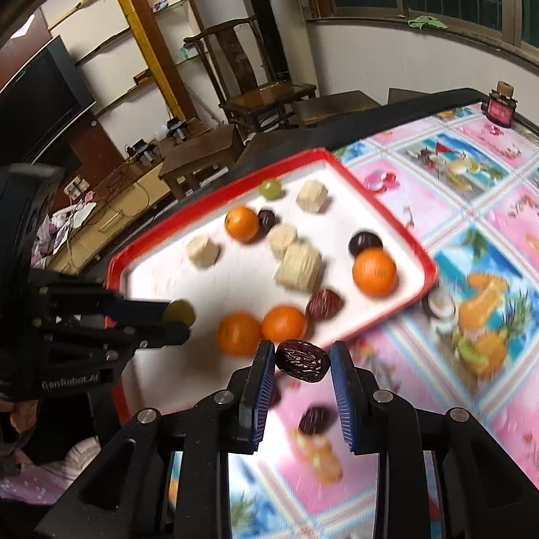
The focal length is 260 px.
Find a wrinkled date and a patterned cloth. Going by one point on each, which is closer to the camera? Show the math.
Wrinkled date: at (302, 363), depth ≈ 11.9 cm
Patterned cloth: at (503, 310), depth ≈ 17.9 cm
Comparison: 11.9 < 17.9
Answer: wrinkled date
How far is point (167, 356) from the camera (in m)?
0.216
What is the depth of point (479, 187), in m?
0.250
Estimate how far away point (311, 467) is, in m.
0.155
